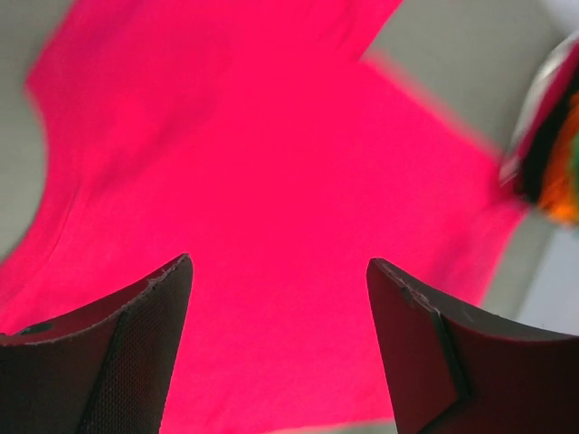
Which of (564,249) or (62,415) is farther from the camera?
(564,249)

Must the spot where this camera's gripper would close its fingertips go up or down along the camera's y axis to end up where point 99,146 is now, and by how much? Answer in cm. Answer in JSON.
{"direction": "up", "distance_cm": 7.0}

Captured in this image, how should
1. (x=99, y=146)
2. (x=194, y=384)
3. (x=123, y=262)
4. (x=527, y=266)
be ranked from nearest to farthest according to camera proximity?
(x=99, y=146), (x=123, y=262), (x=194, y=384), (x=527, y=266)

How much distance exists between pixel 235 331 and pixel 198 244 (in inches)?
4.15

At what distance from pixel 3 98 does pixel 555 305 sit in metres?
0.90

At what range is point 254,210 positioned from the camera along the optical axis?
0.33m

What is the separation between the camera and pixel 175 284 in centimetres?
12.3

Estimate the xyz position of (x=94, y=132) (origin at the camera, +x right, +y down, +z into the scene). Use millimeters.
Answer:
(-138, -61, 248)

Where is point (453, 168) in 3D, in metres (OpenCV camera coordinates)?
(0.223, -0.069, 0.482)

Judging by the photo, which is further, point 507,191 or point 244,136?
point 507,191

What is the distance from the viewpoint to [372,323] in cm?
47.8

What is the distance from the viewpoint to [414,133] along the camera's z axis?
0.42m

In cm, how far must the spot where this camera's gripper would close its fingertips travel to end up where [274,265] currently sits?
21.6

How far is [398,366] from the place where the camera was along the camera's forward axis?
0.11 m

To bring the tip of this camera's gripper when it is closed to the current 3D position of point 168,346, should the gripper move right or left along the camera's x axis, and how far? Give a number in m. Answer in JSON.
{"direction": "left", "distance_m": 0.037}

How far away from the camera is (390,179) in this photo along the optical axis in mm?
422

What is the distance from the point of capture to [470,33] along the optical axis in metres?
0.44

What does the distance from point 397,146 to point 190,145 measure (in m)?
0.24

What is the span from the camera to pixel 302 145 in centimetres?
34.3

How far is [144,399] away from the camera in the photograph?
9.6cm

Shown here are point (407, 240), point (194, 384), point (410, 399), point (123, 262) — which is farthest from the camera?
point (407, 240)

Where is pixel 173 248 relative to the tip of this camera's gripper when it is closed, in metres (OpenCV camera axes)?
(-0.096, 0.007, 0.152)

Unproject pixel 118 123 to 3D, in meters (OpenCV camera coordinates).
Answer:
(-0.124, -0.069, 0.255)

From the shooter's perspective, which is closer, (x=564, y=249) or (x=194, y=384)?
(x=194, y=384)

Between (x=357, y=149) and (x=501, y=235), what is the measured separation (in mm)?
381

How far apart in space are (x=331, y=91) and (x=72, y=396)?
0.33m

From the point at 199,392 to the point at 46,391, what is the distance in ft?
1.11
